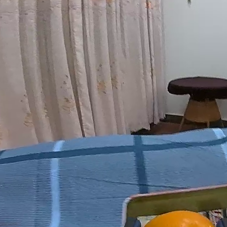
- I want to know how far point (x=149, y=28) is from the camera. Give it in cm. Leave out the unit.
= 210
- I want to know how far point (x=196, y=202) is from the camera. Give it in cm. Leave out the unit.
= 19
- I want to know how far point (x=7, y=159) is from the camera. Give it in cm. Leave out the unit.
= 29
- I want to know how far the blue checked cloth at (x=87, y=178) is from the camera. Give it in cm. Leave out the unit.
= 25
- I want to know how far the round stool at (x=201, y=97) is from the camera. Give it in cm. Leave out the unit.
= 184
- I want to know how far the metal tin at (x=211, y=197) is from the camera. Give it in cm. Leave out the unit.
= 18
